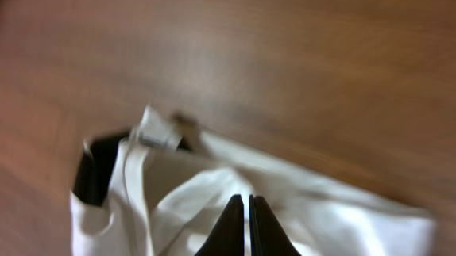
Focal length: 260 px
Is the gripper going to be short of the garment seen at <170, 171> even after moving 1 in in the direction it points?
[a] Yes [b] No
a
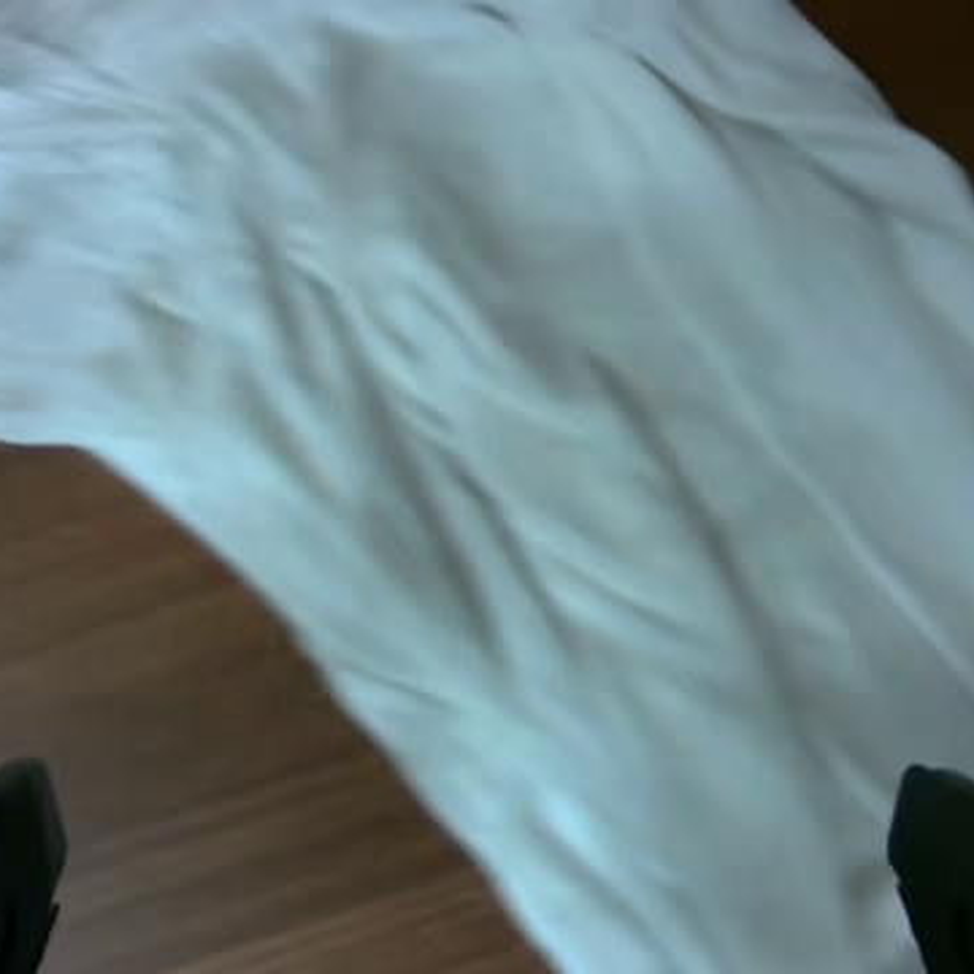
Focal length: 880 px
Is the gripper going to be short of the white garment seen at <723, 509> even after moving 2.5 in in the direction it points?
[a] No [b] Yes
b
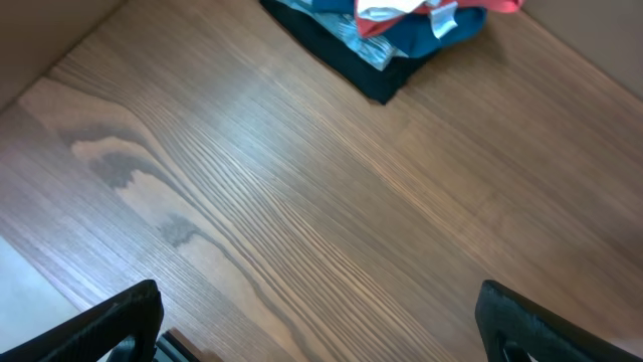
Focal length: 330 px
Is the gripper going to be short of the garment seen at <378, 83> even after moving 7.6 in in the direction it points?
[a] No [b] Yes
b
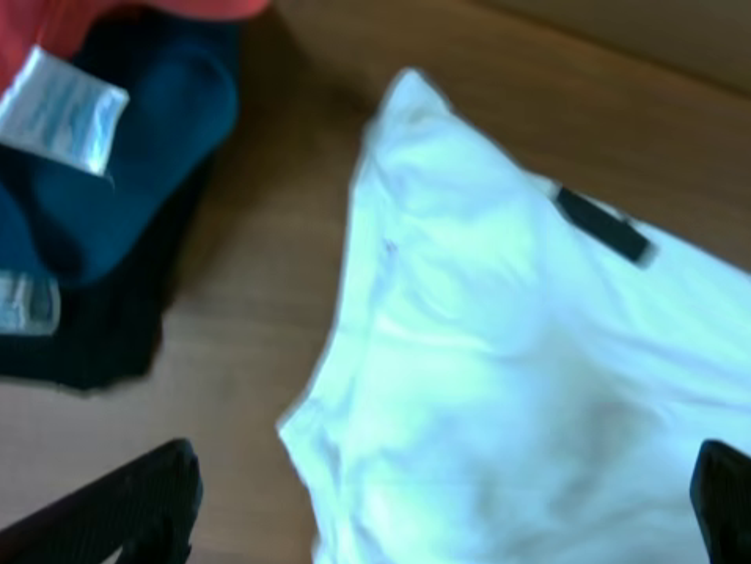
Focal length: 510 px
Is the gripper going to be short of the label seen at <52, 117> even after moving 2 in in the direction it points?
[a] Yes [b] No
a
